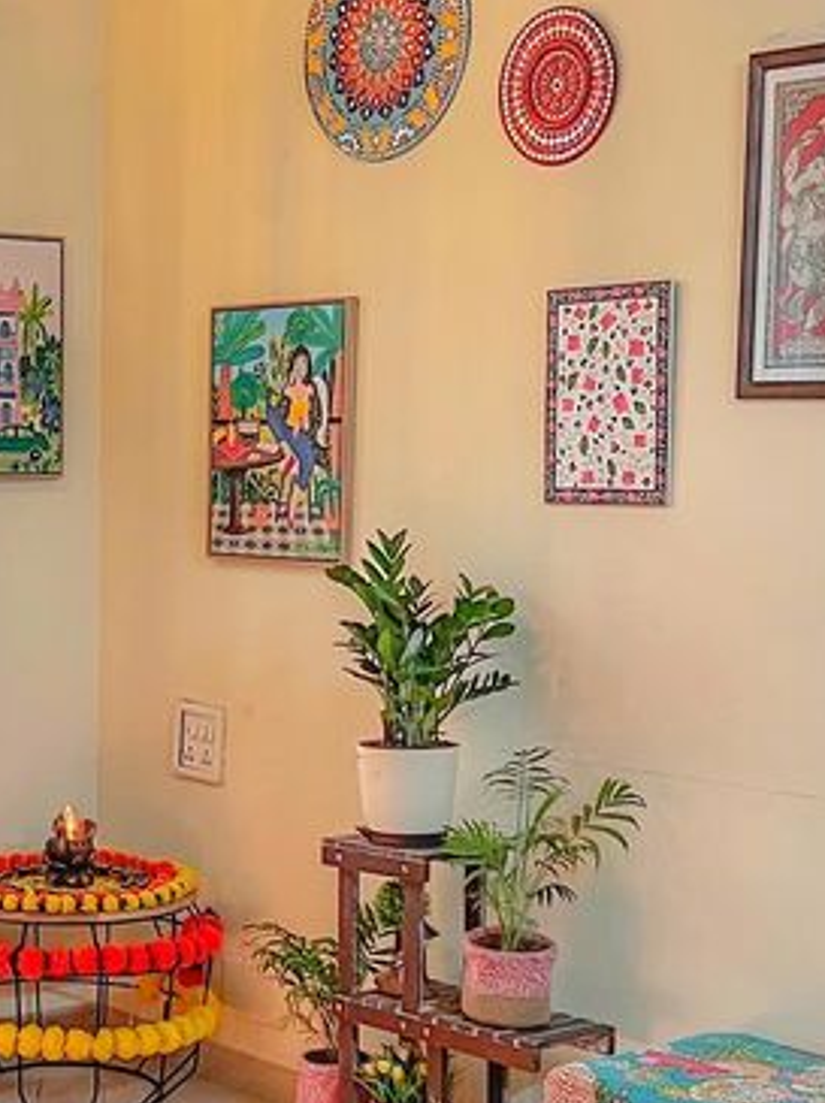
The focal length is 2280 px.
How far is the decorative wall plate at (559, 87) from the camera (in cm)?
444.5
